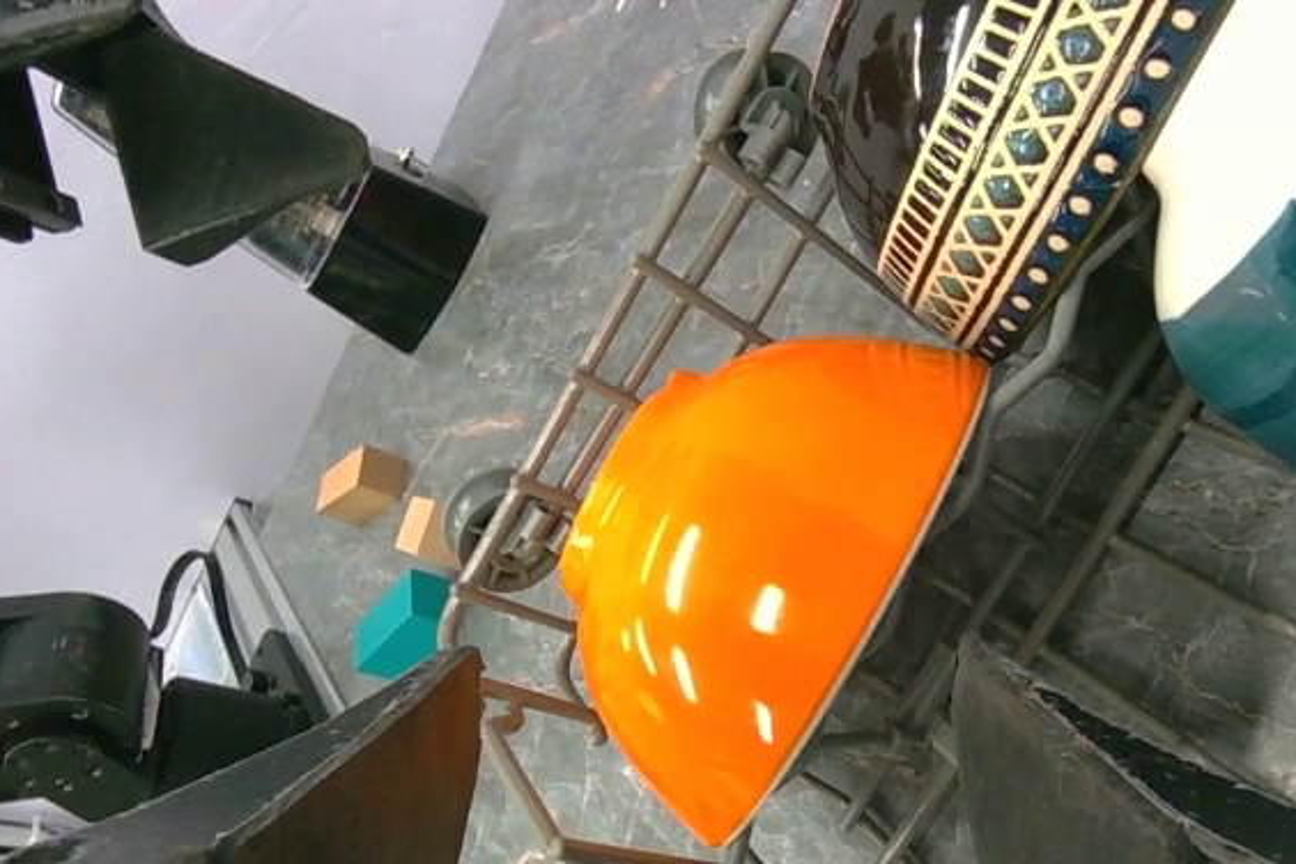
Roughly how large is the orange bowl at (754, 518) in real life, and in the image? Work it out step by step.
Physical size: about 9.2 cm
Edges: (623, 748), (856, 339)
Size in pixels = sqrt((856 - 623)^2 + (748 - 339)^2) = 471 px
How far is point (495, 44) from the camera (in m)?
0.640
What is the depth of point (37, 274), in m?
0.629
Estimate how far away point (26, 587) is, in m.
0.692
